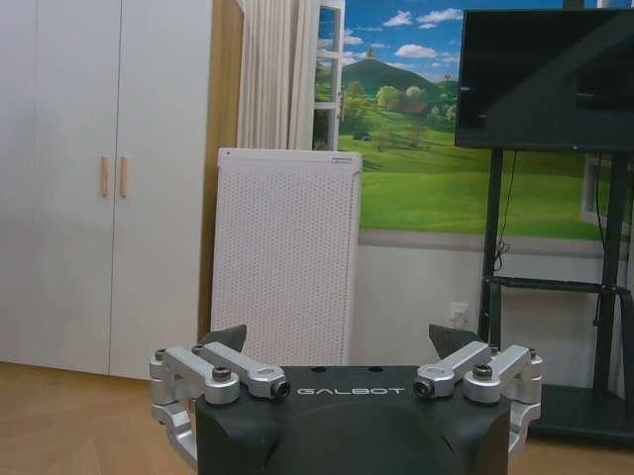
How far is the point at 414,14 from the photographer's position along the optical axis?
1.881 meters

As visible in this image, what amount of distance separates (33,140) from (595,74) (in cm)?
236.6

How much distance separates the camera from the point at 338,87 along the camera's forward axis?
1.954 meters

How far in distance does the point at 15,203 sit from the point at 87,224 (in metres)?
0.370

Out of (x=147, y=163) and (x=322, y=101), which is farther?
(x=322, y=101)

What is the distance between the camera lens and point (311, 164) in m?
1.466

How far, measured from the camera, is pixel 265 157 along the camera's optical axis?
1.493 m

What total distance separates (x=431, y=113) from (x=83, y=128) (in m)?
1.569

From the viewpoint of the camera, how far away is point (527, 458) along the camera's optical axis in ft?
4.425

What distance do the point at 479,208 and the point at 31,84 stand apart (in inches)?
82.30

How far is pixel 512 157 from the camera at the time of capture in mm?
1830

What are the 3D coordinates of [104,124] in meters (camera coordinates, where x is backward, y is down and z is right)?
(-1.640, -0.502, -0.899)

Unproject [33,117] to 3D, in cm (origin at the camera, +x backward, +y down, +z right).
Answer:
(-169.3, -54.9, -123.9)

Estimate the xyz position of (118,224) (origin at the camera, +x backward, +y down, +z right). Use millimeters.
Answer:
(-1657, -81, -847)

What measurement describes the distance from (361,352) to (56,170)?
164.5cm

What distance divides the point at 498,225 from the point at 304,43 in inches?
49.97

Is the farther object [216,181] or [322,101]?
[322,101]

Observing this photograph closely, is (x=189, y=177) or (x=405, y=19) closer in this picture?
(x=189, y=177)

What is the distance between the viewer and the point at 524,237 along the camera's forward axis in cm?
184.4

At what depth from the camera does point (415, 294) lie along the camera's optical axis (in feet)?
6.370

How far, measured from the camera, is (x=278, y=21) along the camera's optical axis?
6.026ft
